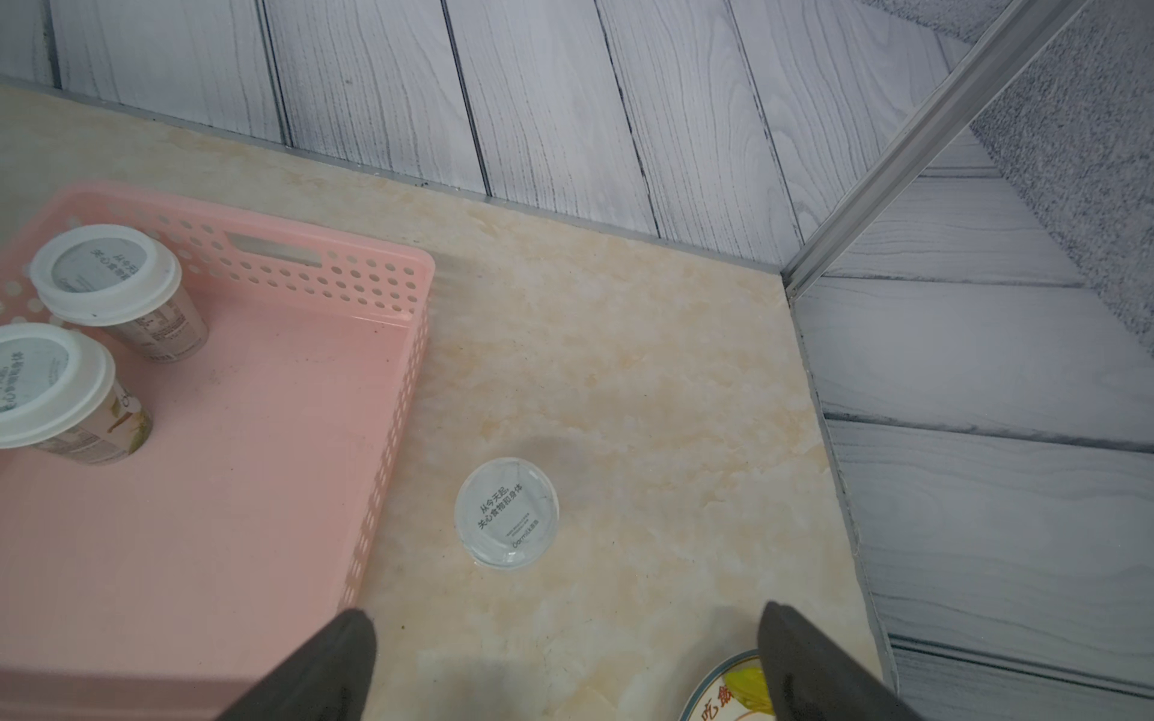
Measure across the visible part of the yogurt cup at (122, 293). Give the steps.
Physical size ≈ 6.6 cm
Opposite edges: (105, 330), (148, 237)
Size in the image = √((148 − 105)² + (330 − 237)²) = 102 px
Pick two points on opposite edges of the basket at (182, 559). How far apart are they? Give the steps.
Physical size ≈ 30.2 cm
Opposite edges: (216, 205), (216, 681)
Size in the image = 681 − 205 = 476 px
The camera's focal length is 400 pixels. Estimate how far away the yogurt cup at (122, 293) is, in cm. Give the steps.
Depth = focal length × physical size ÷ size in the image = 400 × 6.6 ÷ 102 = 25.9 cm
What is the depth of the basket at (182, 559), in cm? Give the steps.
Depth = focal length × physical size ÷ size in the image = 400 × 30.2 ÷ 476 = 25.4 cm
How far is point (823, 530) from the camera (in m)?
0.392
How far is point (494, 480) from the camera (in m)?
0.283
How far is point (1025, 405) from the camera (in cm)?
34.3
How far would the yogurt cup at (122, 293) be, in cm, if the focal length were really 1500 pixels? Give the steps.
Depth = focal length × physical size ÷ size in the image = 1500 × 6.6 ÷ 102 = 97.1 cm
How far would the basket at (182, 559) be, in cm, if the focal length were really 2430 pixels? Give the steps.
Depth = focal length × physical size ÷ size in the image = 2430 × 30.2 ÷ 476 = 154.2 cm
